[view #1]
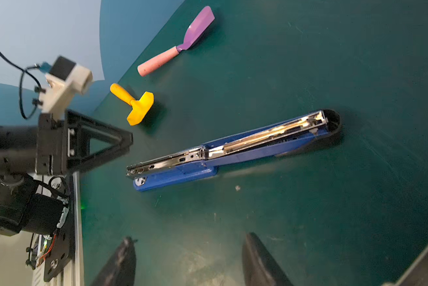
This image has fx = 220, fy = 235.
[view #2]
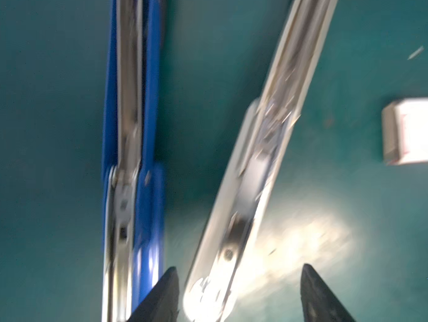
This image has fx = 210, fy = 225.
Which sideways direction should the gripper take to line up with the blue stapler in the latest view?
left
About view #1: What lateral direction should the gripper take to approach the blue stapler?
right
